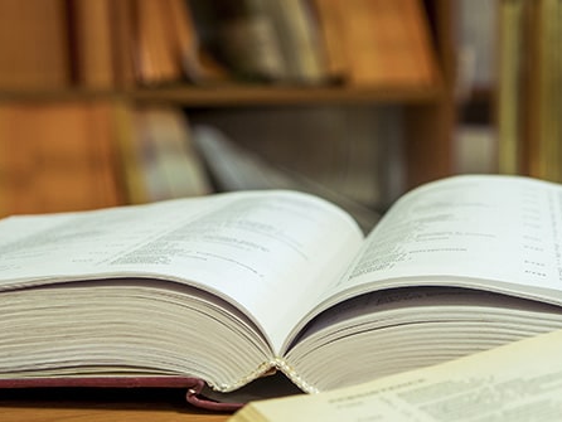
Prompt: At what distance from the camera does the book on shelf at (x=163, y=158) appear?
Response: Roughly 3.09 m.

